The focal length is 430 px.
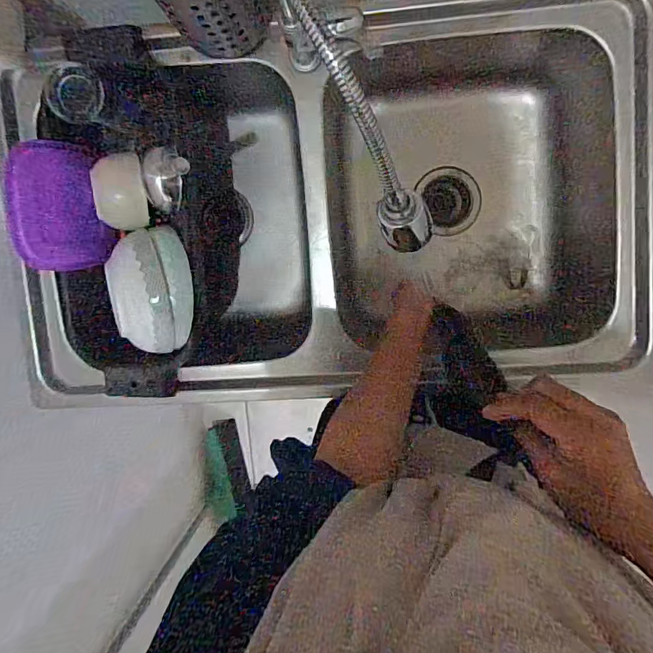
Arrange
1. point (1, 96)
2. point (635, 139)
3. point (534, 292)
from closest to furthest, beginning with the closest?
point (635, 139) → point (1, 96) → point (534, 292)

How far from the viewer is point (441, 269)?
734 mm

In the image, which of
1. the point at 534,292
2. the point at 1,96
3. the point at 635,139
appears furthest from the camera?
the point at 534,292

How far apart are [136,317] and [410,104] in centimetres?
50.5

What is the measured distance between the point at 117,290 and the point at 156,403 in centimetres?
15.9

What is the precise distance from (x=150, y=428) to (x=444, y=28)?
0.67 m

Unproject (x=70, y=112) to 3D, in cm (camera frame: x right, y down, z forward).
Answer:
(-30.6, -26.0, 50.3)

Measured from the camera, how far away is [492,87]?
2.046ft

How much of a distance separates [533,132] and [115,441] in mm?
739

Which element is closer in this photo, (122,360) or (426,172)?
(122,360)

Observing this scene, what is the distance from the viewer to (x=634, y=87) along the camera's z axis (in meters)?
0.47

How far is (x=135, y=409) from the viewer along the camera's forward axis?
58.9cm

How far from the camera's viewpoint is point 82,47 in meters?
0.49

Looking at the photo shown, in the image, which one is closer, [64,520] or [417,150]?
[64,520]

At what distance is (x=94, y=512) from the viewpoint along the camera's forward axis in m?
0.57

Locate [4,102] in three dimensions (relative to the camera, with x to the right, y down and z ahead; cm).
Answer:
(-43.0, -30.4, 56.4)

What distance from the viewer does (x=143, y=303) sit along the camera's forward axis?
0.55 meters

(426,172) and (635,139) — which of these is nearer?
(635,139)

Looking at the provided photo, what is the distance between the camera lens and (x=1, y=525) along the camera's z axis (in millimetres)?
484

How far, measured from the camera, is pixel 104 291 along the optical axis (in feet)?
2.07

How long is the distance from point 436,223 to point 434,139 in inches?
5.45

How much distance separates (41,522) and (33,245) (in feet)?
1.04

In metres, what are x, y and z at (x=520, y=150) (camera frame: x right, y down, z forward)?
(0.315, -0.285, 0.655)
